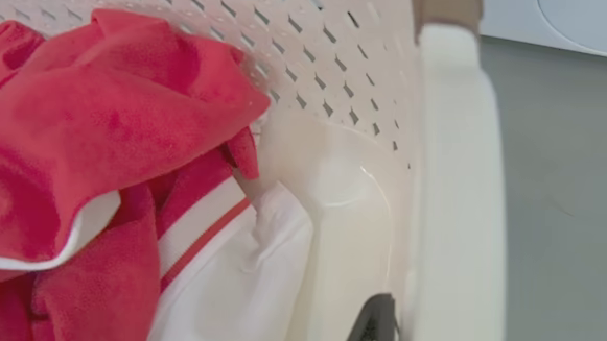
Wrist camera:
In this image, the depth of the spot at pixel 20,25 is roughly 20cm.
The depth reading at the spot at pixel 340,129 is 19cm.
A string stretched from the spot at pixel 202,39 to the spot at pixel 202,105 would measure 3cm.
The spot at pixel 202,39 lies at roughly 18cm from the camera.
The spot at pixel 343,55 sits 16cm from the camera.
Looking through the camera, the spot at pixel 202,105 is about 17cm away.
